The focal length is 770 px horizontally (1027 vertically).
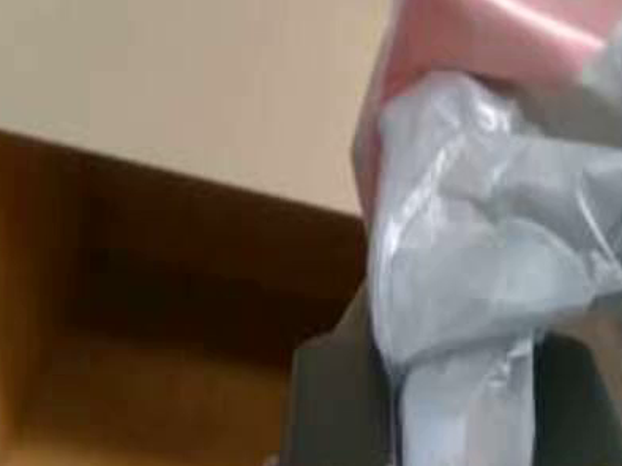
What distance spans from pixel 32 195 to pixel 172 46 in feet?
0.633

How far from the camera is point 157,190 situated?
0.706 metres

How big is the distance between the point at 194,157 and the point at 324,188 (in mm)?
61

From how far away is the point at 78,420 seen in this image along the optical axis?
1.805 ft

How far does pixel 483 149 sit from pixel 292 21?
238 mm

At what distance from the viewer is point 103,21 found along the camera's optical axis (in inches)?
13.60

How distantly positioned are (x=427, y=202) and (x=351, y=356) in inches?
0.84

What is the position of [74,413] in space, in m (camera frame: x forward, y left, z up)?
(0.555, 0.167, -0.097)

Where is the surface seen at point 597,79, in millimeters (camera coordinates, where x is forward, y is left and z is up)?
(117, -44, 17)

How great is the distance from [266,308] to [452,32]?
23.32 inches

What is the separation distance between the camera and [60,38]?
1.144ft

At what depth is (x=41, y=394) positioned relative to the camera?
56.2 cm

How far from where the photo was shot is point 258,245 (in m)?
0.724

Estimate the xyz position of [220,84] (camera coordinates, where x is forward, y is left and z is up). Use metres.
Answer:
(0.355, 0.040, 0.049)

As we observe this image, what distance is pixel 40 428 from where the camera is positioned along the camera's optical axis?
536 mm

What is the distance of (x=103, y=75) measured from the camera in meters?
0.354

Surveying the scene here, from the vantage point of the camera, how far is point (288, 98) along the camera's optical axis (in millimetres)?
357
